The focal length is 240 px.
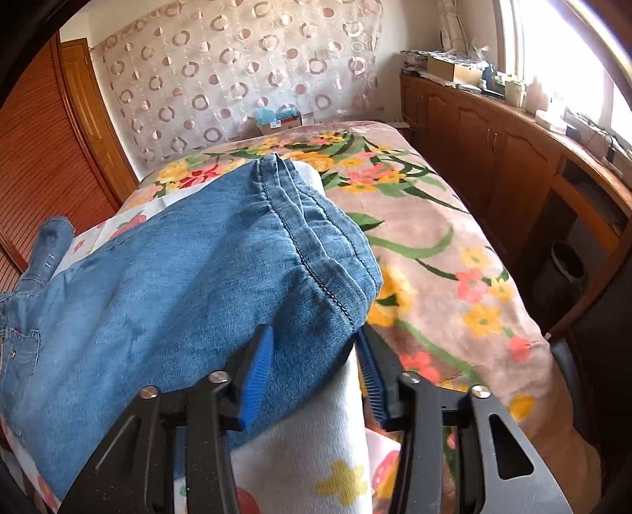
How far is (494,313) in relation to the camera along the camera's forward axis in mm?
365

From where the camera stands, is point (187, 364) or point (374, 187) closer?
point (187, 364)

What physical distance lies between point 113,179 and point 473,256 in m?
1.70

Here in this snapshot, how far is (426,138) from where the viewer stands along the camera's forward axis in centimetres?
137.4

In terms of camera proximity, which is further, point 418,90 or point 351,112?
point 351,112

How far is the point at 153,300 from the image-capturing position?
0.15 metres

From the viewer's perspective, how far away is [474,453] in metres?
0.04

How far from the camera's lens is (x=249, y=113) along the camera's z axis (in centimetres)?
160.2

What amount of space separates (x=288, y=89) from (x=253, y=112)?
0.32 m

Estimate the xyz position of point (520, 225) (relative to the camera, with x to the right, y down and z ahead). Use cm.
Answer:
(85.2, -18.8, 75.7)

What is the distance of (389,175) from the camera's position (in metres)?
0.76

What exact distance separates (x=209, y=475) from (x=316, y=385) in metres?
0.08

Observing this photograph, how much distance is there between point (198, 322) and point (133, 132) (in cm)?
237.7

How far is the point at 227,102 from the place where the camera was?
1510 mm

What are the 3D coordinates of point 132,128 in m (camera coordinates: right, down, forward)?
(-1.577, -1.239, 1.457)

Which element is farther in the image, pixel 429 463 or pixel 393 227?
pixel 393 227

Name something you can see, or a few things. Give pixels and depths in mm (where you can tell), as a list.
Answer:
- floral blanket (434, 253): 495 mm
- pants (316, 253)
- white fruit-print sheet (316, 454)
- wooden wardrobe (35, 157)

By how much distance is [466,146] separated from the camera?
1011 mm
